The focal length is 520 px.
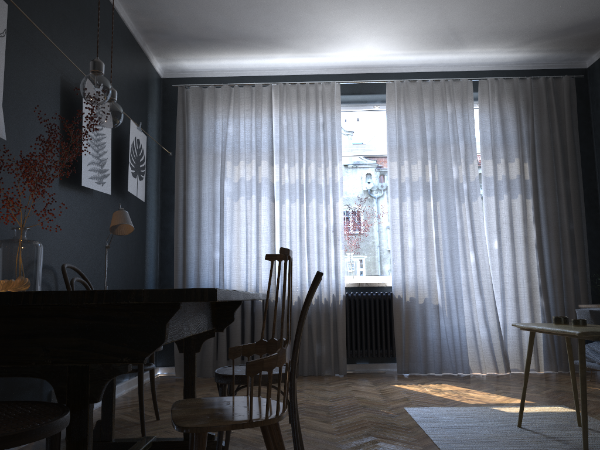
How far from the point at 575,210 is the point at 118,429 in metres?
4.26

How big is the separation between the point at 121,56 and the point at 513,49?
354cm

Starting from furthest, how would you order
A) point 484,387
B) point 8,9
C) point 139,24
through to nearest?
point 139,24
point 484,387
point 8,9

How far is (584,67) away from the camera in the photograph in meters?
5.21

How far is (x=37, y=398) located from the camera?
9.06 ft

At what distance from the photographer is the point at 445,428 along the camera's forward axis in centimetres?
275

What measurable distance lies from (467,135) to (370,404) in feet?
9.17

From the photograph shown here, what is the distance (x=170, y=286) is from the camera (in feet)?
16.5

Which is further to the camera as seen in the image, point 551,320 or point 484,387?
point 551,320

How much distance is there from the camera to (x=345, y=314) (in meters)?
4.81

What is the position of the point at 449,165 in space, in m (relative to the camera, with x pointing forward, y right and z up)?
(4.89, 1.41, 0.64)

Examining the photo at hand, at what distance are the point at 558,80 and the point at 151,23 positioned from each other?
381 centimetres

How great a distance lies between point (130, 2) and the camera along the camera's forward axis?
4.03 metres

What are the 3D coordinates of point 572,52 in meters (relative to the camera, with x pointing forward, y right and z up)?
(4.99, 2.62, 1.74)

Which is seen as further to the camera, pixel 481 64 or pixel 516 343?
pixel 481 64

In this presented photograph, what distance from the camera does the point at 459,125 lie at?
5.01 m

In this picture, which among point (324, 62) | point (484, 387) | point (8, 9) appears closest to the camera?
point (8, 9)

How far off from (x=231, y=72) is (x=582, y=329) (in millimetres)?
4130

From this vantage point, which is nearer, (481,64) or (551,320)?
(551,320)

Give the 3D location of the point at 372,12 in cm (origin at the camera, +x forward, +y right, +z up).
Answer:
(422, 59, 180)

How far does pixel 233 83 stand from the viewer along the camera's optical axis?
5.26m

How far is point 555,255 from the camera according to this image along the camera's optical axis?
4.78 metres

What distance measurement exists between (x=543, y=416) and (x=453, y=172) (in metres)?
2.53
